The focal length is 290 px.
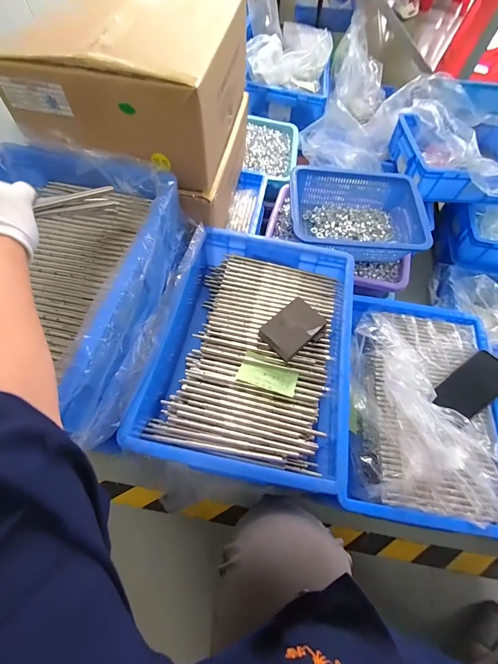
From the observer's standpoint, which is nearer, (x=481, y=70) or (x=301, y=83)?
(x=301, y=83)

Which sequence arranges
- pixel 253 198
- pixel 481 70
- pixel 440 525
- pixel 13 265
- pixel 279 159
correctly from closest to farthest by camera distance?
1. pixel 13 265
2. pixel 440 525
3. pixel 253 198
4. pixel 279 159
5. pixel 481 70

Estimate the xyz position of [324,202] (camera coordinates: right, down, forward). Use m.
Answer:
(0.197, -0.340, 0.769)

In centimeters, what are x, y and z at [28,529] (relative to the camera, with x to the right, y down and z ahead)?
(-10.7, 9.6, 14.3)

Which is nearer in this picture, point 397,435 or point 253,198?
point 397,435

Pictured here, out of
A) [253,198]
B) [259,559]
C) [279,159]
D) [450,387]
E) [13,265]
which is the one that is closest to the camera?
[13,265]

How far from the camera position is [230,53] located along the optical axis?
511 mm

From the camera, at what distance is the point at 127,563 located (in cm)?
67.5

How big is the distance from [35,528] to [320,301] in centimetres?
49.6

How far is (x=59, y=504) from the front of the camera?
158 millimetres

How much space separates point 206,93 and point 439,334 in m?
0.605

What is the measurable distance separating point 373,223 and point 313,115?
0.599 metres

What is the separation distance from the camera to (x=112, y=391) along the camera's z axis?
38.0 cm

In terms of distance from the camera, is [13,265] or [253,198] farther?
[253,198]

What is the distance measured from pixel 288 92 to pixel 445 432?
3.753ft

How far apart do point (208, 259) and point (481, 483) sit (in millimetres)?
628

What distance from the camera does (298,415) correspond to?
0.445m

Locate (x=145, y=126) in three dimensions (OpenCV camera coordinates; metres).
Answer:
(-0.154, -0.305, 0.437)

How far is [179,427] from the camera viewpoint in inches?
17.04

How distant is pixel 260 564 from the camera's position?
34.0 centimetres

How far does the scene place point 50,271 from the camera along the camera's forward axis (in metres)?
0.413

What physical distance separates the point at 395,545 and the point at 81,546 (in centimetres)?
79.2

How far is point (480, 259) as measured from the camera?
938 mm
